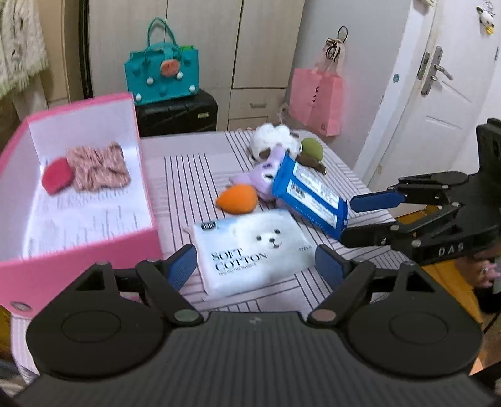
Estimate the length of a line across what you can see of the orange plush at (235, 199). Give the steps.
True span ~ 5.4 cm
Edges: (216, 199), (258, 199)
Span in pixels = 258 - 216 = 42 px
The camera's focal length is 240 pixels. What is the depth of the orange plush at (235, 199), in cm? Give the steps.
Distance from the camera = focal length * true span / span in pixels = 240 * 5.4 / 42 = 30.9 cm
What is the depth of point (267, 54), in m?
1.086
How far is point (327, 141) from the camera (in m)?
1.048
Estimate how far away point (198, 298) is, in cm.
22.1
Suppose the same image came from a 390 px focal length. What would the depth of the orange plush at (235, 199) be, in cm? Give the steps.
Distance from the camera = focal length * true span / span in pixels = 390 * 5.4 / 42 = 50.1 cm
